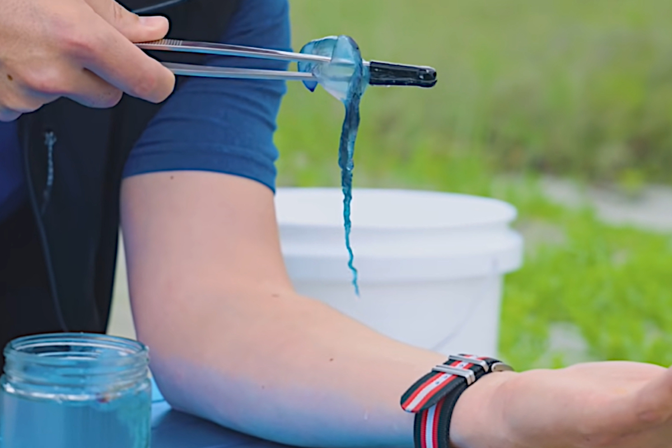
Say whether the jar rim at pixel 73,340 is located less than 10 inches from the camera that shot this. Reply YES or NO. NO
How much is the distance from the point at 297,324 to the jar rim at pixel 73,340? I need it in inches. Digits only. 5.7
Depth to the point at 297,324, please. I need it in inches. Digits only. 30.1
